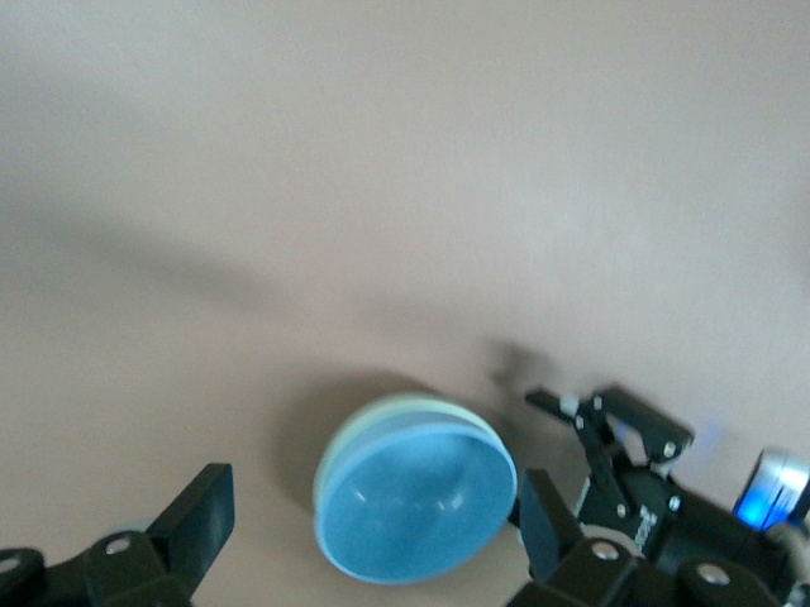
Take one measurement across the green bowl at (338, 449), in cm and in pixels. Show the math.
Physical span ≈ 13.6 cm
Edge pixels: (415, 393), (415, 581)
Apparent span = 581 − 393 = 188 px
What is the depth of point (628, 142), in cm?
33.8
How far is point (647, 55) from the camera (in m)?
0.323
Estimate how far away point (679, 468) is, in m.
0.431
